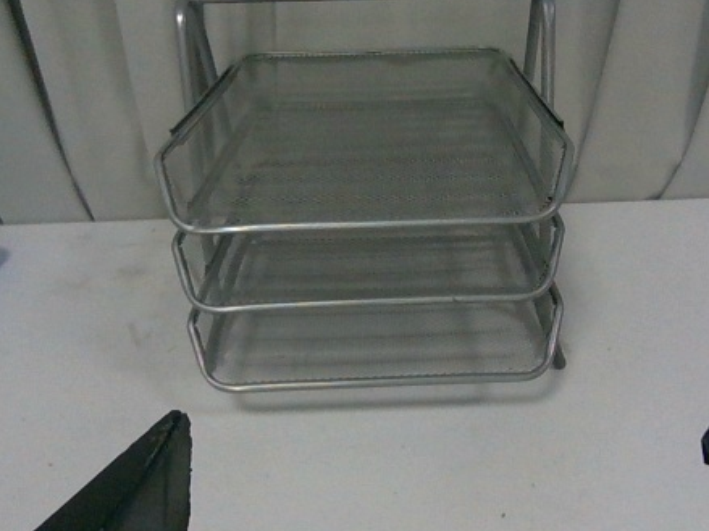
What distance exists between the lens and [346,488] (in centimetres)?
41.5

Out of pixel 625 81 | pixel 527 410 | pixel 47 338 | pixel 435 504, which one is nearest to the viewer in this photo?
pixel 435 504

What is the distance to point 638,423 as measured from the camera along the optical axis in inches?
17.80

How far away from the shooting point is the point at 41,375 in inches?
20.76

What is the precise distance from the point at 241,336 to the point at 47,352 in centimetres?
16.4

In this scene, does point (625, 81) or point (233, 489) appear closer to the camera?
point (233, 489)

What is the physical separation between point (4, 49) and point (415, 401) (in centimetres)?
52.5

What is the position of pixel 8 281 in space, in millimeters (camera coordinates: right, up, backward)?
(-349, -16, -657)

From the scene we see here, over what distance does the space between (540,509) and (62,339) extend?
0.417m

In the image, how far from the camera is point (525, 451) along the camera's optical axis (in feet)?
1.430

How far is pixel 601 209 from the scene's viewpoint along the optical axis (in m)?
0.743

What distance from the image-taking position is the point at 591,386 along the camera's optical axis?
489 mm

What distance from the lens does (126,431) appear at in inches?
18.41

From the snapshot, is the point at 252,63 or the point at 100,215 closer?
the point at 252,63

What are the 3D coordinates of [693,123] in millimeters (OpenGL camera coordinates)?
(373, 156, -693)

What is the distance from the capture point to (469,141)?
2.332ft

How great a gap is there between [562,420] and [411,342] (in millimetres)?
141

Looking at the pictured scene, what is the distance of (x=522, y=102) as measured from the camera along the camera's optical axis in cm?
54.8

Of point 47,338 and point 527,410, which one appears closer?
point 527,410

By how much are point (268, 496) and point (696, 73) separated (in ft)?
1.968

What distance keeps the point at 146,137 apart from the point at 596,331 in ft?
1.585

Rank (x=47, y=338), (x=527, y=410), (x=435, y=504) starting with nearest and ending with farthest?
(x=435, y=504) < (x=527, y=410) < (x=47, y=338)

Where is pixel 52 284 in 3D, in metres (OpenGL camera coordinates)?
(-0.300, -0.019, -0.646)
